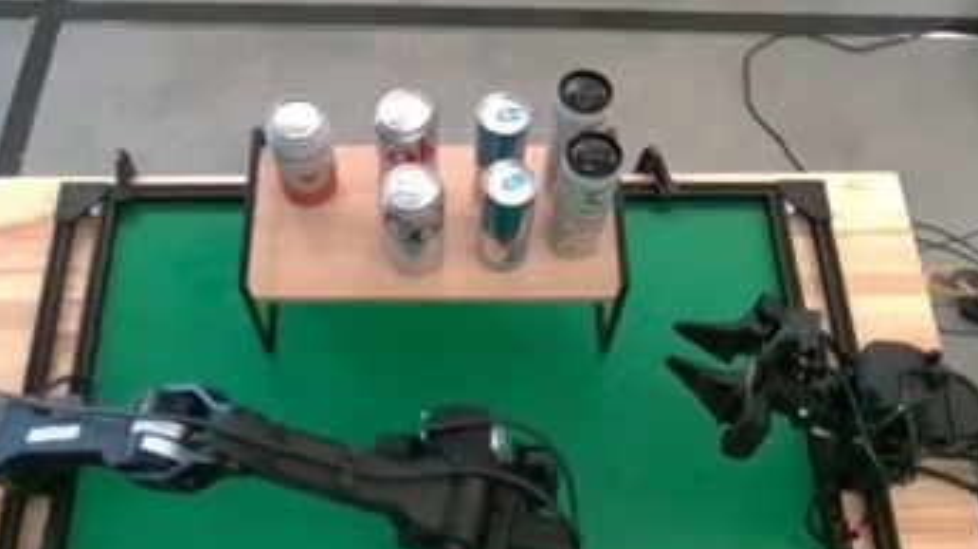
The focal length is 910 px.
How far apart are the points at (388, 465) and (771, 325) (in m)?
0.428
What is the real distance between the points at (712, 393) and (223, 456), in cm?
46.5
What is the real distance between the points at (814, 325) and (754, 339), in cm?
8.9
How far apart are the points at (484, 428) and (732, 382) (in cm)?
23.3
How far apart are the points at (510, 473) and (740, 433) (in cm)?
21.8
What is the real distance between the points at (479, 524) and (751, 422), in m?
0.272
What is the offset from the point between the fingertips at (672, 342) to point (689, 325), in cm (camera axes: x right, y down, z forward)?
2.0, -1.7, 1.0
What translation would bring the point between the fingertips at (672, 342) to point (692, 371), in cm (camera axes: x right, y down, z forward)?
1.0, 2.6, -3.1
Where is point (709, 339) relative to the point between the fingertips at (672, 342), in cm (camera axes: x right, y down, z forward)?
4.2, -0.2, 1.6
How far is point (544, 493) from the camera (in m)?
0.863
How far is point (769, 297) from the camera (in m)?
0.916
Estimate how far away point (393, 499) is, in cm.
70.5
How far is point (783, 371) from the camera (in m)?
0.848
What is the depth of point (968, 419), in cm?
83.9
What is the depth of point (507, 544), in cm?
75.2
